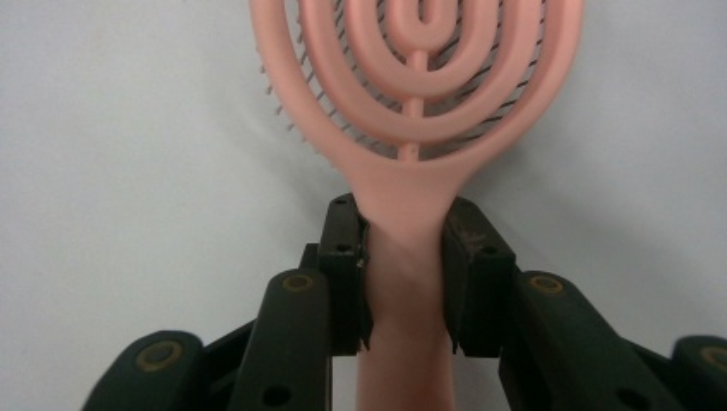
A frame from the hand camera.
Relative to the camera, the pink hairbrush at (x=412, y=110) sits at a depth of 7 cm.
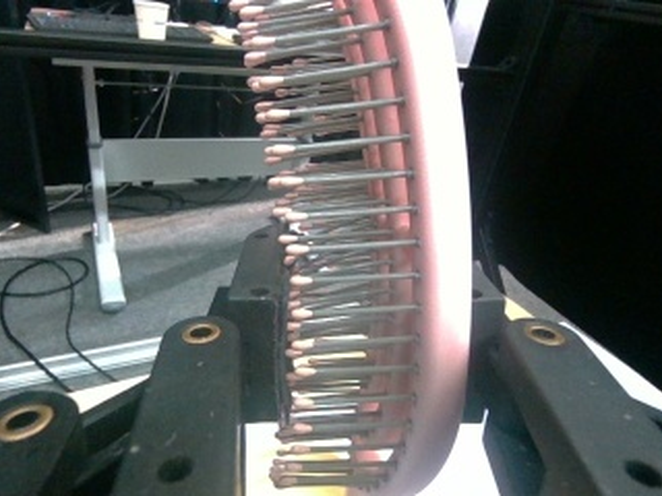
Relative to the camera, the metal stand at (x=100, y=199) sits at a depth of 146 cm.
